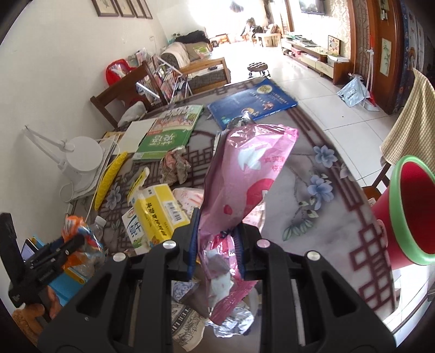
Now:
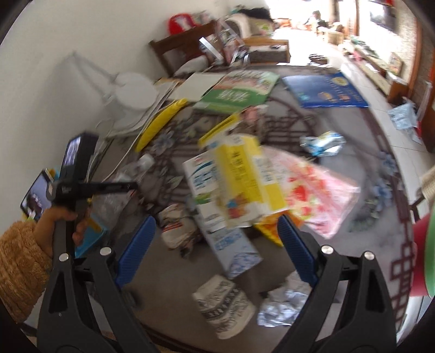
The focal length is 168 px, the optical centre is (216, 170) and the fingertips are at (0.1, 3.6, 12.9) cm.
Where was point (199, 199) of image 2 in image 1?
[135, 244]
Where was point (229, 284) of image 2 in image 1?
[178, 306]
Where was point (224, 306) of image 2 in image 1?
[177, 323]
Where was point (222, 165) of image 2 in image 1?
[140, 216]
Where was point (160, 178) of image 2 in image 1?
[116, 230]
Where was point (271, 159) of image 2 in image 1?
[181, 199]
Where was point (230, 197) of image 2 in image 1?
[149, 240]
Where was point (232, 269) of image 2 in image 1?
[176, 294]
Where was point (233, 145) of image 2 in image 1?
[146, 197]
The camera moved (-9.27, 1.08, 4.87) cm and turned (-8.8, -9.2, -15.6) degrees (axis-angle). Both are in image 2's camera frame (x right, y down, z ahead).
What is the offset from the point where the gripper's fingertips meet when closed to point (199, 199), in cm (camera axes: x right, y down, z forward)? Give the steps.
Match in image 1: (135, 244)
Lens distortion: too large to triangulate
Estimated depth ≈ 21.4 cm
Right of the camera = (x - centre x) * depth / focal length = (199 - 216) * 21.4 / 168 = -2.2 cm
Down from the camera = (y - centre y) * depth / focal length = (199 - 170) * 21.4 / 168 = 3.7 cm
Offset = (right, down, depth) - fingertips = (-2.2, 3.7, 21.4) - (0.1, 3.6, 12.9) = (-2.3, 0.1, 8.5) cm
Between the fingers? no
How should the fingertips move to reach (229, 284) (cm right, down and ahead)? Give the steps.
Match in image 1: (178, 306)
Lens distortion: too large to triangulate
Estimated depth ≈ 18.4 cm
Right of the camera ≈ 1.7 cm
Down from the camera ≈ 15.2 cm
Offset = (right, down, depth) - fingertips = (1.7, 15.2, 18.4) - (0.1, 3.6, 12.9) = (1.6, 11.6, 5.5) cm
Between the fingers? no
